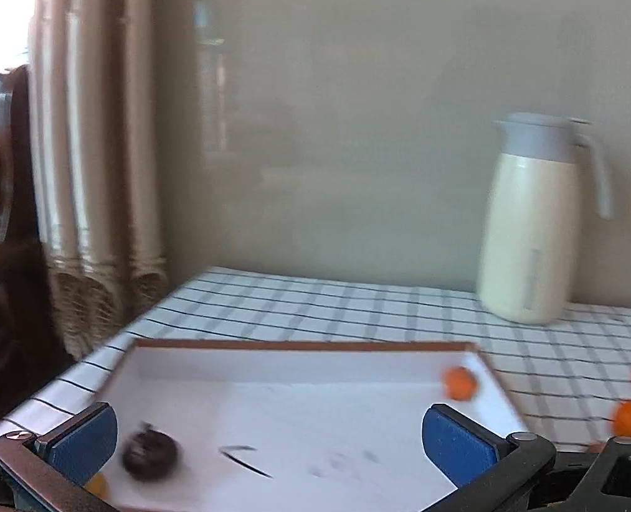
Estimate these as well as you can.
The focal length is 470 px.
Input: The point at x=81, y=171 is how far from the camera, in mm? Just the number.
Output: 632
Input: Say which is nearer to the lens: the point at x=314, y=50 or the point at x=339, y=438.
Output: point at x=339, y=438
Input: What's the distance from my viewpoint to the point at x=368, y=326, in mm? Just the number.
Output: 562
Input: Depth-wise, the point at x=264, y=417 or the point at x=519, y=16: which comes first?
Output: point at x=264, y=417
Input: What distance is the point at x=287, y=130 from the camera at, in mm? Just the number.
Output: 701
